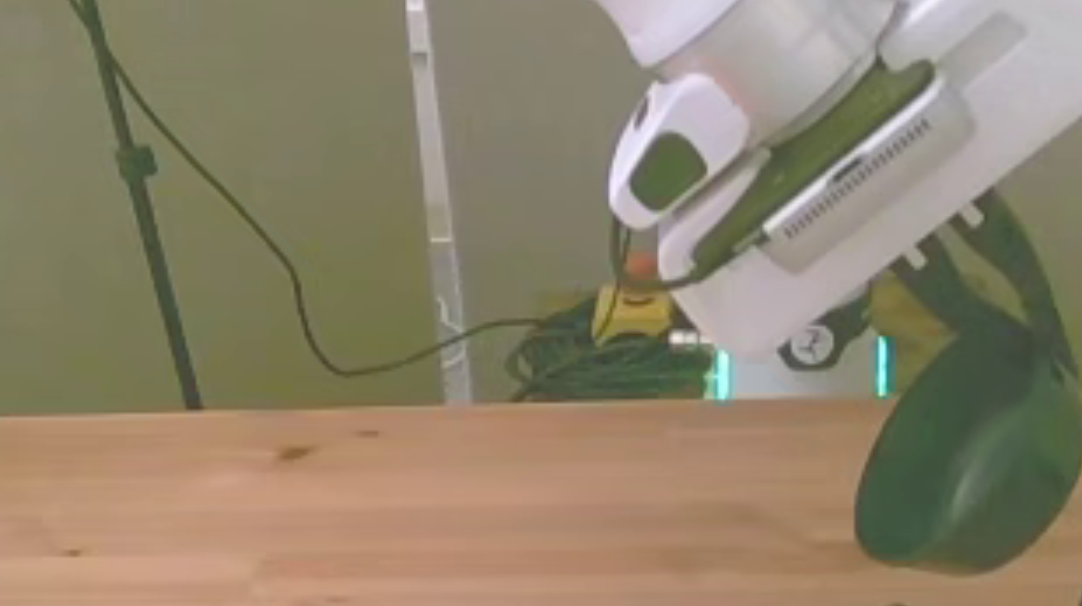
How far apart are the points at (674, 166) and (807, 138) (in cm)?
5.0
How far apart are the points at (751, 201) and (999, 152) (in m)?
0.10
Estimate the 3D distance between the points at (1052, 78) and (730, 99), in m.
0.12
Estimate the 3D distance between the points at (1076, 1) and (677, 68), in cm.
14.3
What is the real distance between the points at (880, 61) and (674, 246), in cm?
10.4
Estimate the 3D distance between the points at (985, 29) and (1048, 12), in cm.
2.2
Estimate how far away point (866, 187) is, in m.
0.54
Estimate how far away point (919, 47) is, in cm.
50.4
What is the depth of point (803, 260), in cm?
55.5
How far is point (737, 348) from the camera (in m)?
0.58
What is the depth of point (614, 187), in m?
0.53
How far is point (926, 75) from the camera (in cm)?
51.2
